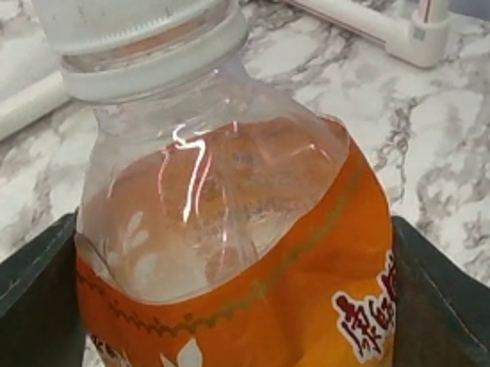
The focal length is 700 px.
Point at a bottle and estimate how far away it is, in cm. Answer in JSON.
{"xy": [236, 278], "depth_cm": 10.4}
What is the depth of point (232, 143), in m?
0.11
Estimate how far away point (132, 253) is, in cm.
11.0
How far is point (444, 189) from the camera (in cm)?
51.2
